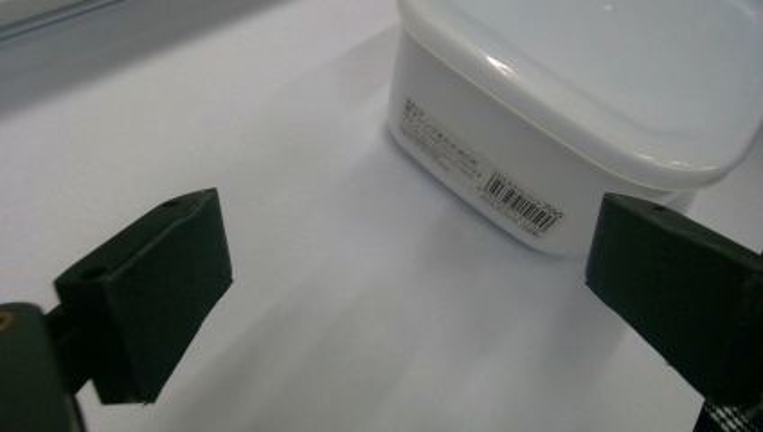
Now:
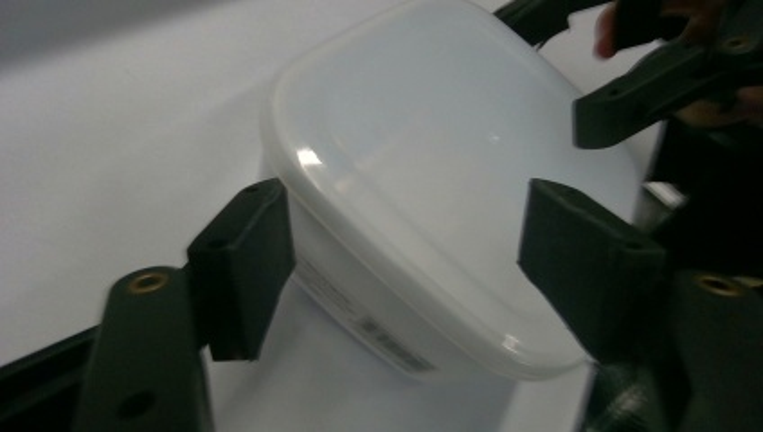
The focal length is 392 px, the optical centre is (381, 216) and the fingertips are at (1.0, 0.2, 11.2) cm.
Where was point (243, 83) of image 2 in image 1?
[376, 30]
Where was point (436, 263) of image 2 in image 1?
[567, 93]
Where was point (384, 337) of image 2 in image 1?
[510, 194]
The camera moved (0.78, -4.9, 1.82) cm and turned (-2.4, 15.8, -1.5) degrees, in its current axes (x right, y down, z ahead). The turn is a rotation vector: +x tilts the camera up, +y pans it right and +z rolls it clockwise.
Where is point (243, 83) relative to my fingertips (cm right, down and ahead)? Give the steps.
In image 1: (376, 30)
Lens distortion: small
Without the rotation = (376, 30) rotated by (2.4, -15.8, 1.5) degrees = (269, 0)
Shift in y = 0 − 83 = -83 px
Pixels from centre = 0 − 216 = -216 px
Depth = (focal length × move down − pixels from centre × move ahead) ÷ shift = (392 × (-4.9) − (-216) × 1.82) ÷ (-83) = (-1920.8 − (-393.12)) ÷ (-83) = -1527.68 ÷ (-83) = 18.4 cm
Right of the camera = (x − centre x) × depth ÷ focal length = (243 − 381) × 18.4 ÷ 392 = -6.5 cm
Down from the camera = (y − centre y) × depth ÷ focal length = (83 − 216) × 18.4 ÷ 392 = -6.2 cm
From the fingertips = (right, down, depth) − fingertips = (-6.5, -6.2, 18.4) − (1.0, 0.2, 11.2) = (-7.5, -6.4, 7.2) cm
Would closing now pinch that exact spot? no
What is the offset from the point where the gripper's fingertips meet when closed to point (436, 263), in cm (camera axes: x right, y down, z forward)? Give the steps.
In image 1: (567, 93)
Lens distortion: small
Without the rotation = (567, 93) rotated by (2.4, -15.8, 1.5) degrees = (452, 89)
Shift in y = 89 − 263 = -174 px
Pixels from centre = 89 − 216 = -127 px
Depth = (focal length × move down − pixels from centre × move ahead) ÷ shift = (392 × (-4.9) − (-127) × 1.82) ÷ (-174) = (-1920.8 − (-231.14)) ÷ (-174) = -1689.66 ÷ (-174) = 9.7 cm
Right of the camera = (x − centre x) × depth ÷ focal length = (436 − 381) × 9.7 ÷ 392 = 1.4 cm
Down from the camera = (y − centre y) × depth ÷ focal length = (263 − 216) × 9.7 ÷ 392 = 1.2 cm
From the fingertips = (right, down, depth) − fingertips = (1.4, 1.2, 9.7) − (1.0, 0.2, 11.2) = (0.4, 1.0, -1.5) cm
Would closing now pinch that exact spot? yes
